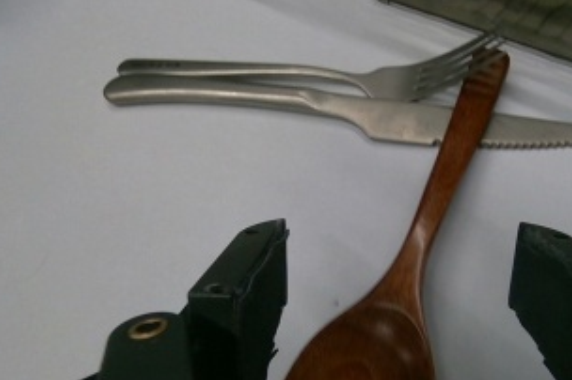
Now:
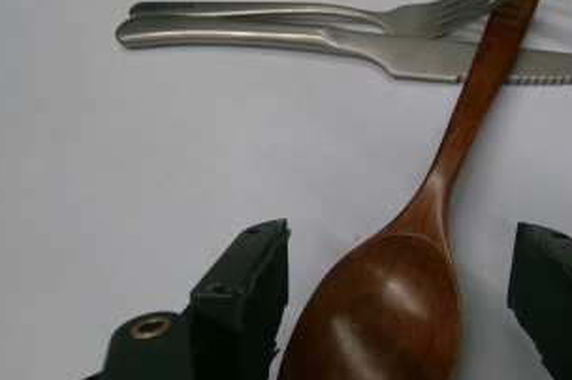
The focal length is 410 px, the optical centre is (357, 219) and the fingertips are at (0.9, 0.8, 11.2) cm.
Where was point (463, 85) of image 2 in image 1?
[439, 149]
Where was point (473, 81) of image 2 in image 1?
[448, 145]
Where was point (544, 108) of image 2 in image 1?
[516, 170]
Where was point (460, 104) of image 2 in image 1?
[436, 167]
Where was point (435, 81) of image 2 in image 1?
[412, 145]
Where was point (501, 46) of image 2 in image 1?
[474, 110]
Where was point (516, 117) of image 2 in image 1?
[490, 180]
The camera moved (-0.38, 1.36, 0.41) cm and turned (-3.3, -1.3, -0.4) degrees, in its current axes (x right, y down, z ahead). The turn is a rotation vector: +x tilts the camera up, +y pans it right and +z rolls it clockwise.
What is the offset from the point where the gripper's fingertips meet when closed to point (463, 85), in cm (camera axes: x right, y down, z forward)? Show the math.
Match in image 1: (439, 149)
Lens distortion: small
Corrected for the turn = (439, 149) rotated by (3.3, 1.3, 0.4) degrees = (450, 125)
Parallax in y = 125 - 85 = 40 px
Pixels from centre = 125 - 219 = -94 px
Depth = (focal length · move down - pixels from centre · move ahead) / parallax = (410 · 1.36 - (-94) · 0.41) / 40 = (557.6 - (-38.54)) / 40 = 596.14 / 40 = 14.9 cm
Right of the camera = (x - centre x) · depth / focal length = (463 - 357) · 14.9 / 410 = 3.9 cm
Down from the camera = (y - centre y) · depth / focal length = (85 - 219) · 14.9 / 410 = -4.9 cm
From the fingertips = (right, down, depth) - fingertips = (3.9, -4.9, 14.9) - (0.9, 0.8, 11.2) = (3.0, -5.7, 3.7) cm
Is that point where the fingertips would close? no
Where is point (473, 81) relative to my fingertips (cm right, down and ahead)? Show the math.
Match in image 1: (448, 145)
Lens distortion: small
Corrected for the turn = (448, 145) rotated by (3.3, 1.3, 0.4) degrees = (460, 121)
Parallax in y = 121 - 81 = 40 px
Pixels from centre = 121 - 219 = -98 px
Depth = (focal length · move down - pixels from centre · move ahead) / parallax = (410 · 1.36 - (-98) · 0.41) / 40 = (557.6 - (-40.18)) / 40 = 597.78 / 40 = 14.9 cm
Right of the camera = (x - centre x) · depth / focal length = (473 - 357) · 14.9 / 410 = 4.2 cm
Down from the camera = (y - centre y) · depth / focal length = (81 - 219) · 14.9 / 410 = -5.0 cm
From the fingertips = (right, down, depth) - fingertips = (4.2, -5.0, 14.9) - (0.9, 0.8, 11.2) = (3.3, -5.8, 3.7) cm
Is that point where the fingertips would close? no
